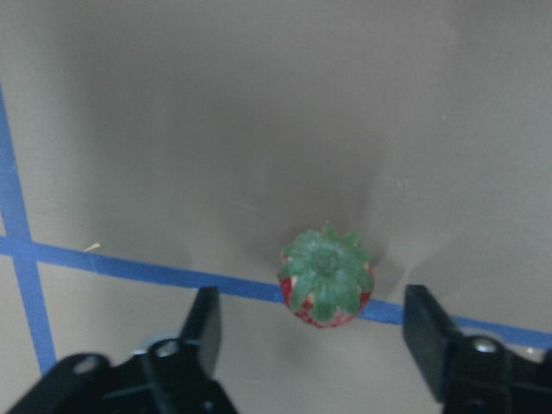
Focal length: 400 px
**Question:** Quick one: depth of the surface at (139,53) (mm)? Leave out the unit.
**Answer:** 116

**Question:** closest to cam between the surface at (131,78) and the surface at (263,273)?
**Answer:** surface at (131,78)

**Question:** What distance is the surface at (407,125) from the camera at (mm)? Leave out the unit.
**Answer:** 122

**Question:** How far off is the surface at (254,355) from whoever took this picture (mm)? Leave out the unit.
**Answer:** 187

